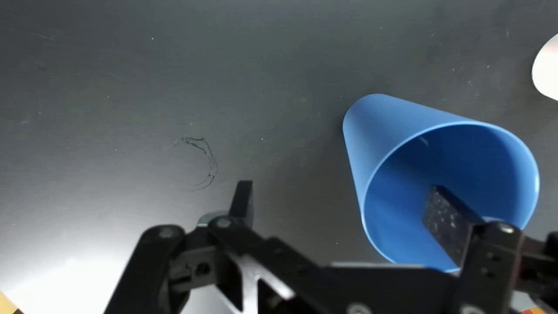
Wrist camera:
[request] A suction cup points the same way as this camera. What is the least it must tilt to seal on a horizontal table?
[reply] ~22 deg
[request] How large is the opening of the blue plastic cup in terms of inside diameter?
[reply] ~8.3 cm
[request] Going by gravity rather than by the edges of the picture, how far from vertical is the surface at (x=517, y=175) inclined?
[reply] ~8 deg
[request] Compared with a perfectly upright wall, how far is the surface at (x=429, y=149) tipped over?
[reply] ~0 deg
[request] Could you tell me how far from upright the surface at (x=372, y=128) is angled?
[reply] ~7 deg
